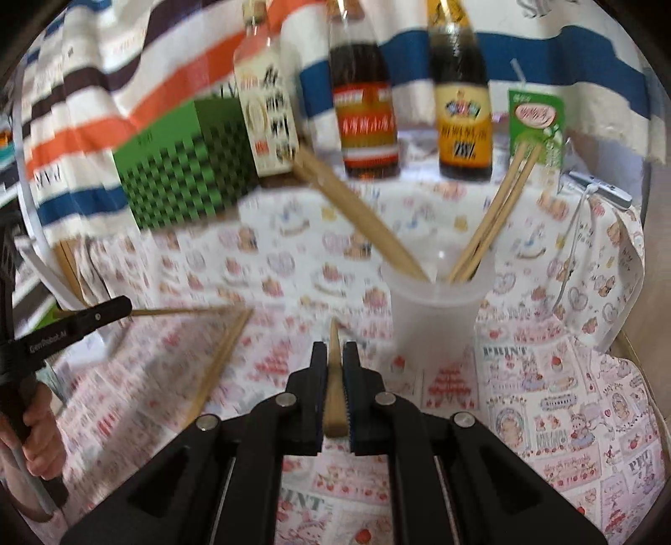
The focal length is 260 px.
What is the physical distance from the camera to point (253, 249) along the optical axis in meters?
0.293

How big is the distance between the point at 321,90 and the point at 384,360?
0.294m

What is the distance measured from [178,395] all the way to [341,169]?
319mm

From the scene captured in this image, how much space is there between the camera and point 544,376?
0.174 meters

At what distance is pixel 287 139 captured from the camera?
23.6 centimetres

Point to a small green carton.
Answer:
[537,122]

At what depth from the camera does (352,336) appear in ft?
0.894

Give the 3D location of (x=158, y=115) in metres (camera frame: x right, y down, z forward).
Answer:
(-0.263, -0.251, 0.255)

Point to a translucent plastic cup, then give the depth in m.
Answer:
(436,319), 0.177 m

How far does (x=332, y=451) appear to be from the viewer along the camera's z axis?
0.549ft

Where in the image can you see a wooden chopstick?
[336, 390]

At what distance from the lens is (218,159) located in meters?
0.222

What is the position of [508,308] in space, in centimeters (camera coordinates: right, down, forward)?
(21.2, 3.1, 25.9)

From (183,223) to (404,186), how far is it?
26.8cm

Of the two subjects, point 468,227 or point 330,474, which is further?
point 468,227

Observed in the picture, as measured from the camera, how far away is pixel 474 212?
21.1cm

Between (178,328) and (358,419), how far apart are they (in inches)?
13.60

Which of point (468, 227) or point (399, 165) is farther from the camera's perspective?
point (399, 165)

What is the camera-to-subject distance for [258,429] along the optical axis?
6.2 centimetres
